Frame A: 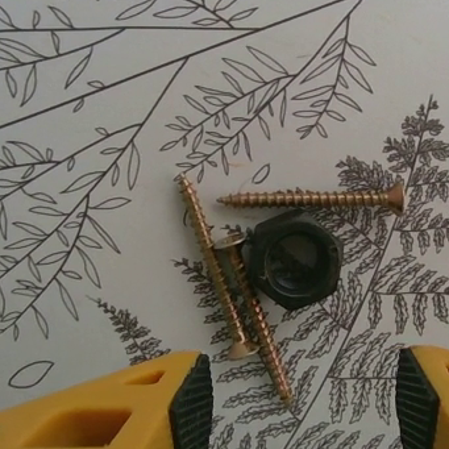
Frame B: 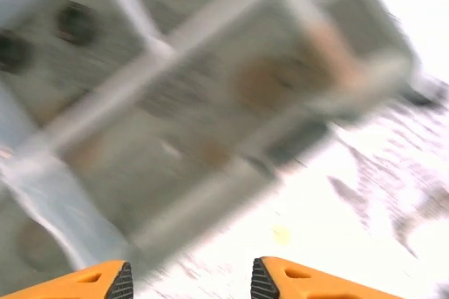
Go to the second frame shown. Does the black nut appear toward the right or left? left
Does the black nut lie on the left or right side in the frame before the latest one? right
